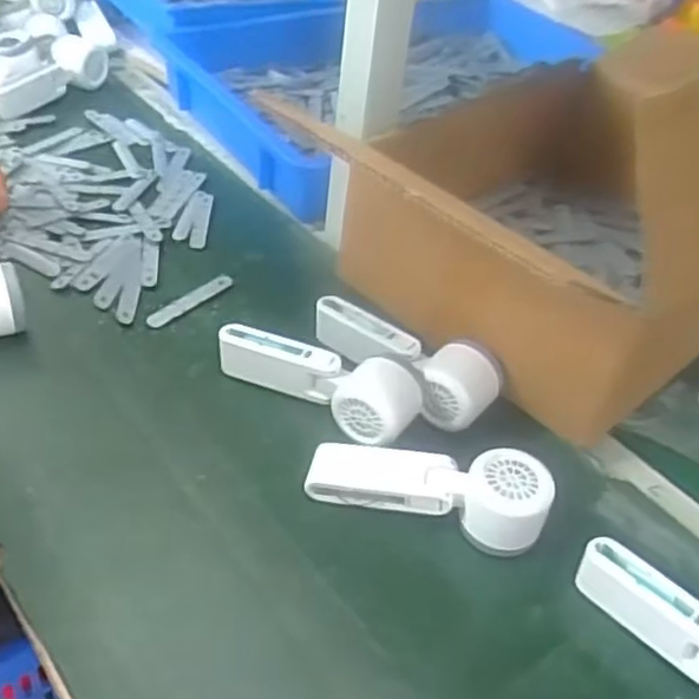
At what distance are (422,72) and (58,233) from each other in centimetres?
62.6

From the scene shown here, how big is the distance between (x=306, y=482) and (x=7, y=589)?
208 millimetres

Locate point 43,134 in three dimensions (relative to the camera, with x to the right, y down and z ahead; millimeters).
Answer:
(-363, -255, 941)

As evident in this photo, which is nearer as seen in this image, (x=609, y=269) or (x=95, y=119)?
(x=609, y=269)

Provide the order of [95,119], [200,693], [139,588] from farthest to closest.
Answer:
[95,119], [139,588], [200,693]

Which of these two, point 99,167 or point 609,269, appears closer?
point 609,269

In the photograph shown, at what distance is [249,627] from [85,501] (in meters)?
0.152

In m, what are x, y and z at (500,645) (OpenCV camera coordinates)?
(0.095, 0.188, 0.502)

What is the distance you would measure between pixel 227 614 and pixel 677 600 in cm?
28.2

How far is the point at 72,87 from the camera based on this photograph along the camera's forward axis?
3.405ft

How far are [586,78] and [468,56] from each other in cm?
47.9

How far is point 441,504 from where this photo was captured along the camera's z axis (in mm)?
546

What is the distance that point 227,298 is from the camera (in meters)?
0.735

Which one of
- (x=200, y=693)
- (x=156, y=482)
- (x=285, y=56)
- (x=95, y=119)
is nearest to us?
(x=200, y=693)

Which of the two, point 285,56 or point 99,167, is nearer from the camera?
point 99,167

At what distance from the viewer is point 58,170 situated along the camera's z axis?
859 mm

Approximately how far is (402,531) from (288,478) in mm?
92

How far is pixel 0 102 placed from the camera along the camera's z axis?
949 mm

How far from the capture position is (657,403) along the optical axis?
695 mm

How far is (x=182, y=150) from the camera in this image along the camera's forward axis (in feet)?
3.051

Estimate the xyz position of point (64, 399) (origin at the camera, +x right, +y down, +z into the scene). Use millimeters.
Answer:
(-225, 40, 619)

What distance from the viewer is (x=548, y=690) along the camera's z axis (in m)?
0.485

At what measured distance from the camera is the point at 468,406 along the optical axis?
2.008 feet
